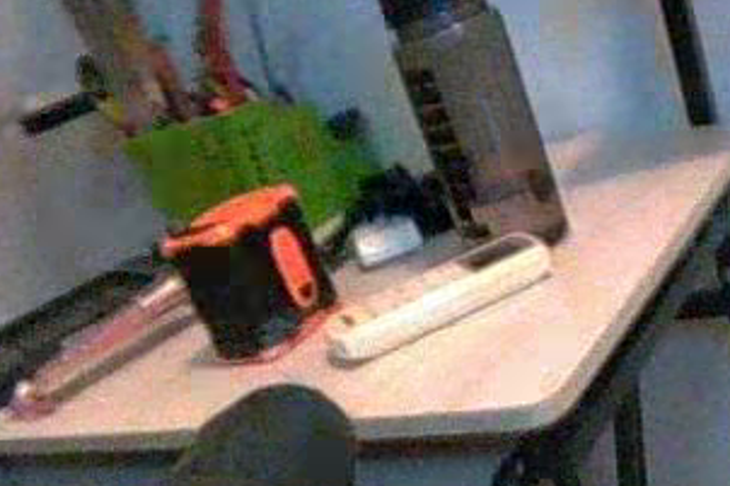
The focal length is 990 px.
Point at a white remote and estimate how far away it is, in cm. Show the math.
Location: (508, 264)
Endpoints: (329, 346), (545, 249)
Span in the image = √((545 − 329)² + (346 − 249)²) = 237 px
Actual span ≈ 13.9 cm
Depth = focal length × actual span ÷ span in the image = 990 × 13.9 ÷ 237 = 58.1 cm
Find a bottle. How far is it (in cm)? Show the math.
Location: (455, 54)
Endpoints: (409, 93), (514, 56)
Span in the image = √((514 − 409)² + (93 − 56)²) = 111 px
Actual span ≈ 6.8 cm
Depth = focal length × actual span ÷ span in the image = 990 × 6.8 ÷ 111 = 60.6 cm
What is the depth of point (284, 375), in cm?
58.6
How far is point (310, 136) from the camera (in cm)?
87.9
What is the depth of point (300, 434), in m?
0.090
